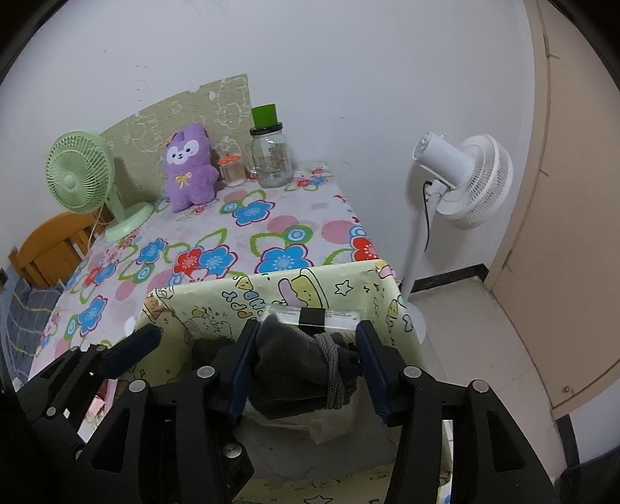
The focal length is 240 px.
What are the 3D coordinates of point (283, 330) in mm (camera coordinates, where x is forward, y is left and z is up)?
(100, 11, -28)

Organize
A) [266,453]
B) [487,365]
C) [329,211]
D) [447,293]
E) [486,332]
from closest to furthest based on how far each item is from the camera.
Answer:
[266,453] → [329,211] → [487,365] → [486,332] → [447,293]

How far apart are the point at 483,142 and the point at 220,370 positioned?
0.714 meters

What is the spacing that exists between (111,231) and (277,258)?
20.32 inches

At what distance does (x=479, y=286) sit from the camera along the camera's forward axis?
1095 mm

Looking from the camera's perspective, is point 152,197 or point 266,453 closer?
point 266,453

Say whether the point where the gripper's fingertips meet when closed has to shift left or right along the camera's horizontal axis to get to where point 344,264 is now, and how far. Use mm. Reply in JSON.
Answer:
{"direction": "right", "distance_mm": 25}

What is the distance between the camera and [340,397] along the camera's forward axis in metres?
0.097

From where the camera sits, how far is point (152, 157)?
526mm

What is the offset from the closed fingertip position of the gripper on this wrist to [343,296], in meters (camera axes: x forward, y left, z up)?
(0.052, -0.026, 0.013)

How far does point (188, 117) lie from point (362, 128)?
47.6cm

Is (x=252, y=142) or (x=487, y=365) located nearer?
(x=252, y=142)

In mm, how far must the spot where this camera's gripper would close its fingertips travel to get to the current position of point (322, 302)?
55

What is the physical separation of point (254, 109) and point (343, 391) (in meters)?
0.506

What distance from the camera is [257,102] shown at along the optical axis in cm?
49.6

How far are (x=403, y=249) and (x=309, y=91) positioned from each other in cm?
67.5

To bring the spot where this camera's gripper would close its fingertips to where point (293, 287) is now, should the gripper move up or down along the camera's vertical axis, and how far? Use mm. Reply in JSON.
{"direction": "up", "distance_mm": 21}

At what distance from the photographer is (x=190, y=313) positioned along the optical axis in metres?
0.184

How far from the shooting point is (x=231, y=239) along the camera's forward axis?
1.264 ft

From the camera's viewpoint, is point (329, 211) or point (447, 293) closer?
point (329, 211)

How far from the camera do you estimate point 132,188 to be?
1.860 feet

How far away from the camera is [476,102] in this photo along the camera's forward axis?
0.498 metres

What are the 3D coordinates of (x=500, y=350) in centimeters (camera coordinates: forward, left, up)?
(80.6, -91.5, -40.1)

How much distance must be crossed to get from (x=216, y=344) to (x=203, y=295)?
49 millimetres

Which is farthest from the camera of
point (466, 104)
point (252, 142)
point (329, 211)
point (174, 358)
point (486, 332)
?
point (486, 332)

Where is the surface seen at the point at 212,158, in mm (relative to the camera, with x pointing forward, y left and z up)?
(572, 264, 294)

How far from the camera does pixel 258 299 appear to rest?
0.179 m
